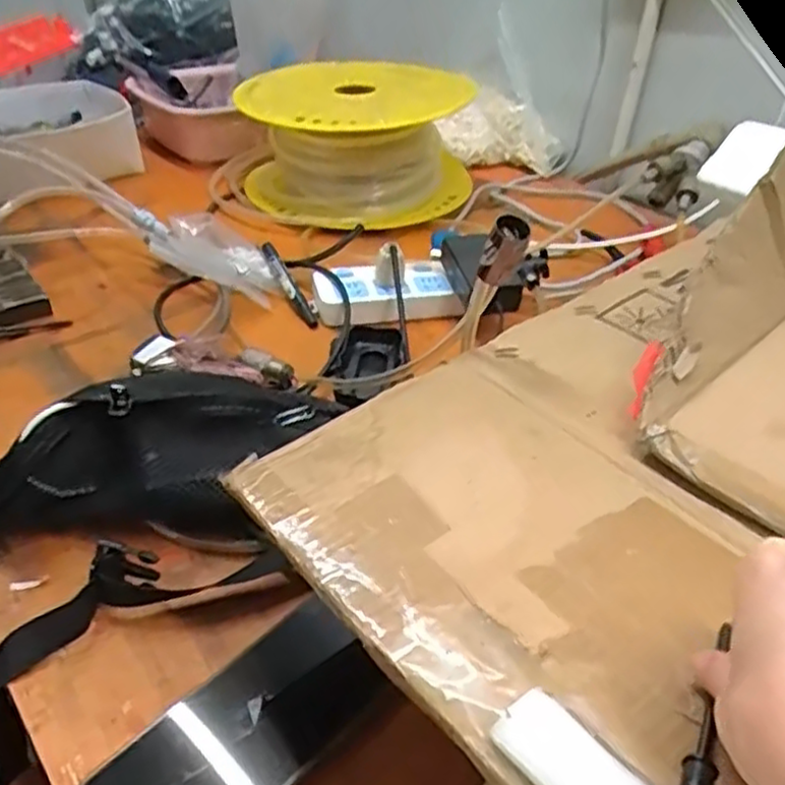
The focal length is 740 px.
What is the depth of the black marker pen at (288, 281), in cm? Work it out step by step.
Edges: (262, 244), (315, 329)
Real span across the view ≈ 10.2 cm
Span in pixels = sqrt((315 - 262)^2 + (329 - 244)^2) = 100 px
Depth = focal length * real span / span in pixels = 740 * 10.2 / 100 = 75.5 cm
